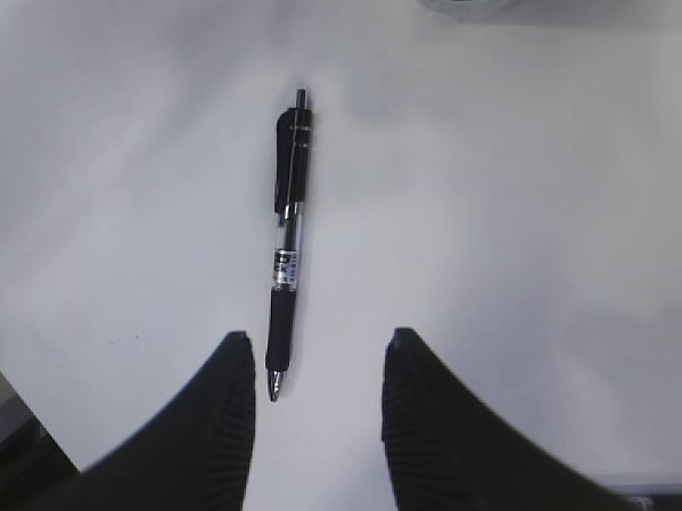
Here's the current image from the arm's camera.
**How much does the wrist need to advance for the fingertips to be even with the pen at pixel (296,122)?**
15.4 cm

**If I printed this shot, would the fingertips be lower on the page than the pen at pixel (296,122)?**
Yes

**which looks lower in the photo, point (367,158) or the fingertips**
The fingertips

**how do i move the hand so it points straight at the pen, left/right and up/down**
Left by 0.5 cm, then up by 1.1 cm

